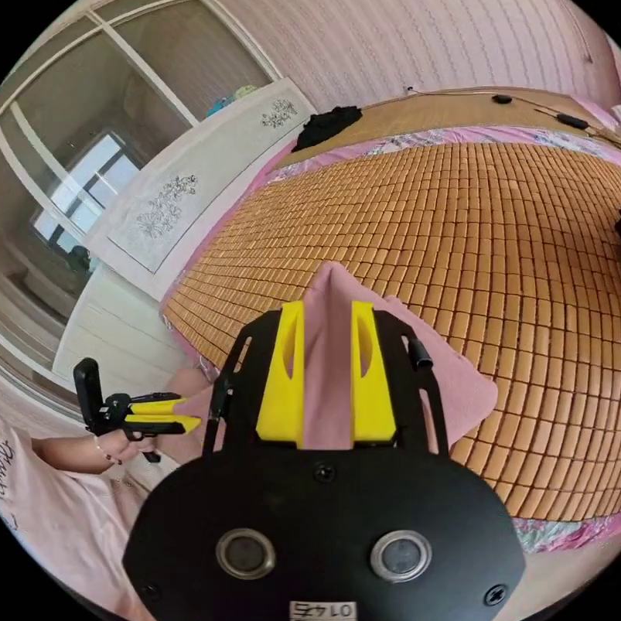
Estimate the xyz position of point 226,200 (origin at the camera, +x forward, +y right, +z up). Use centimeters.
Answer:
(124.4, -55.4, 69.7)

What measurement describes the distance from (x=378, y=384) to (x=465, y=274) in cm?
35.6

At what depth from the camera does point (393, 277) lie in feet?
1.302

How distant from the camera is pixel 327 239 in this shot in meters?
0.562

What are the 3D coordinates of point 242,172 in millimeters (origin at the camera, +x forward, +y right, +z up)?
(1258, -475, 923)

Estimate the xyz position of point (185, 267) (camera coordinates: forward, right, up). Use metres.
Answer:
(1.136, -0.723, 0.242)

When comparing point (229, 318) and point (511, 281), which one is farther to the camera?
point (229, 318)

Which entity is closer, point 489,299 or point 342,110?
point 489,299

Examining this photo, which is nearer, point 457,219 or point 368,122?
point 457,219

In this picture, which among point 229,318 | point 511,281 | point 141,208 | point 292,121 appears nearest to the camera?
point 511,281

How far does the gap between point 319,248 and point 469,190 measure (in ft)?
1.371

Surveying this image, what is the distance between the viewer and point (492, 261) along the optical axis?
0.297 meters

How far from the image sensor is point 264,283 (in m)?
0.604

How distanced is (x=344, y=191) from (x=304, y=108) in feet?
5.020

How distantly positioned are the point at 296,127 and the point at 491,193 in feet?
5.599

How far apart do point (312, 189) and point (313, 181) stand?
0.090 meters

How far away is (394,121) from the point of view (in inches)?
33.03

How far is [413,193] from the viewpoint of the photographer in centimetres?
48.4

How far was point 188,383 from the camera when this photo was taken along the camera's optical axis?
0.553m

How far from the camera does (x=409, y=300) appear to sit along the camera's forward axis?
0.355 m

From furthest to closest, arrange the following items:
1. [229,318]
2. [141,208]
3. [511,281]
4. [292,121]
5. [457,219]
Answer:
[292,121] → [141,208] → [229,318] → [457,219] → [511,281]

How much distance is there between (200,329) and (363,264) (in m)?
0.553

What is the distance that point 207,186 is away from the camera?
114.5 cm
